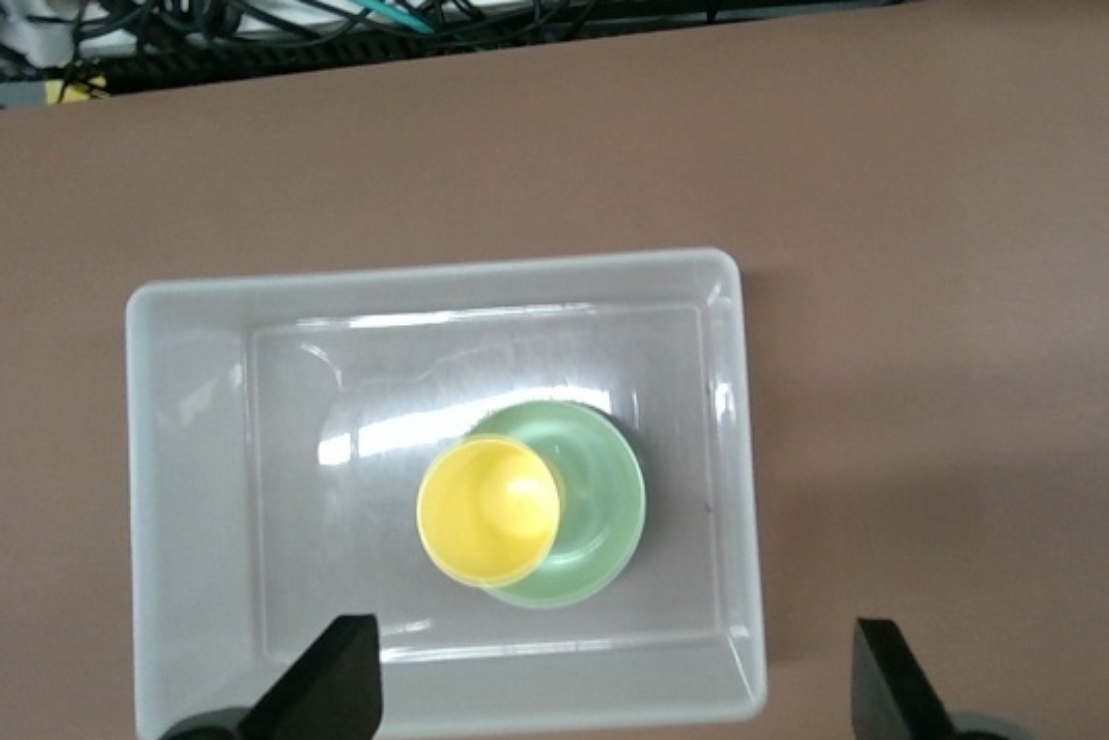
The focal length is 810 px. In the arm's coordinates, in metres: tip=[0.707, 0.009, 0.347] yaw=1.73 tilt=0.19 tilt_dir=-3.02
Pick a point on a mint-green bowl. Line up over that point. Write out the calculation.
Mint-green bowl: pixel (600, 490)
Spot straight below the gripper: (651, 517)
Error right in the picture ≈ -0.028 m
Error up in the picture ≈ 0.021 m
Picture right, in the arm's axes = (cos(yaw), sin(yaw)) = (cos(1.73), sin(1.73)) = (-0.159, 0.987)
Picture up, in the arm's axes = (-sin(yaw), cos(yaw)) = (-0.987, -0.159)
Move = error right · picture right + error up · picture up = -0.028 · (-0.159, 0.987) + 0.021 · (-0.987, -0.159) = (-0.016, -0.031) m
Goal = tip + move = (0.707, 0.009) + (-0.016, -0.031) = (0.691, -0.022) m
Distance to move = √((-0.016)² + (-0.031)²) = 0.035 m
Lined up before moving (within 0.02 m)? 0.035 ≥ 0.02, so no
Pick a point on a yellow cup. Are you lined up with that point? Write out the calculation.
Yellow cup: pixel (490, 510)
Spot straight below the gripper: (651, 517)
Error right in the picture ≈ -0.082 m
Error up in the picture ≈ 0.013 m
Picture right, in the arm's axes = (cos(yaw), sin(yaw)) = (cos(1.73), sin(1.73)) = (-0.159, 0.987)
Picture up, in the arm's axes = (-sin(yaw), cos(yaw)) = (-0.987, -0.159)
Move = error right · picture right + error up · picture up = -0.082 · (-0.159, 0.987) + 0.013 · (-0.987, -0.159) = (0.000, -0.083) m
Goal = tip + move = (0.707, 0.009) + (0.000, -0.083) = (0.707, -0.074) m
Distance to move = √(0.000² + (-0.083)²) = 0.083 m
Lined up (within 0.02 m)? 0.083 ≥ 0.02, so no
